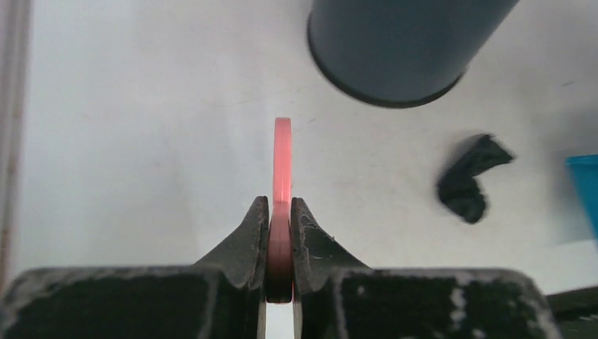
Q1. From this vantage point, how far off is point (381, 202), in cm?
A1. 42.3 cm from the camera.

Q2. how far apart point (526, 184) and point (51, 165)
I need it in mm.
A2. The distance is about 599 mm.

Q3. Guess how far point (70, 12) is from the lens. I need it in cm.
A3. Depth: 49.4 cm.

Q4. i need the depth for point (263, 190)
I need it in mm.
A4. Somewhere near 423 mm.

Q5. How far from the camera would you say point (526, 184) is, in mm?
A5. 434 mm, roughly.

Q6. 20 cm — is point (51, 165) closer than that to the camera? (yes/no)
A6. No.

